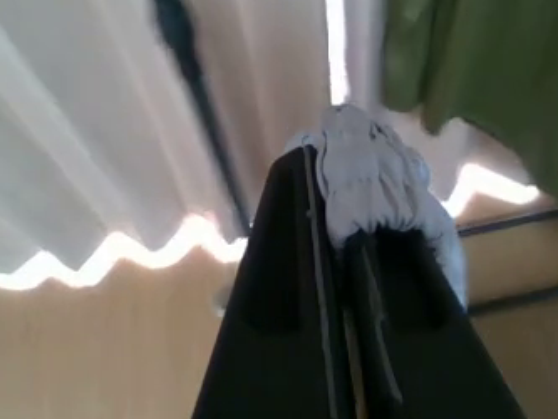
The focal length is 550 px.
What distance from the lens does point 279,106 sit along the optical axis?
2.976ft

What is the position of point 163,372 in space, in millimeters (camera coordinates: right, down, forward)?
(-247, 350, 1177)

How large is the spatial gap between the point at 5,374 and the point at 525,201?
4.025ft

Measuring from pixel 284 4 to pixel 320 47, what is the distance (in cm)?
9.5

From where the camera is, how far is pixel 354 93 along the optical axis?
0.86 m

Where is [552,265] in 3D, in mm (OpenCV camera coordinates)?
(584, 119, 1150)

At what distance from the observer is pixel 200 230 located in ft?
4.19

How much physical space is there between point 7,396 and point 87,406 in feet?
0.63

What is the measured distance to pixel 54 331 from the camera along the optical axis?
1247 mm

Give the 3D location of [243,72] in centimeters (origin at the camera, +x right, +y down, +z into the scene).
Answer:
(-5.4, -21.2, 83.1)

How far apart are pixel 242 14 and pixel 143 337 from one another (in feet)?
2.55

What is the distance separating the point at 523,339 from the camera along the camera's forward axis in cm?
110.0

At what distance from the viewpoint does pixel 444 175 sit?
1.16 metres

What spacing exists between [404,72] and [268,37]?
212mm

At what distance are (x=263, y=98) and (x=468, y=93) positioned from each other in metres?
0.32

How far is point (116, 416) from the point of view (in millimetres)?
1151

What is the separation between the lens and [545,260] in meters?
1.16

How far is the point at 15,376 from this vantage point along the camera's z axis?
1.22 meters
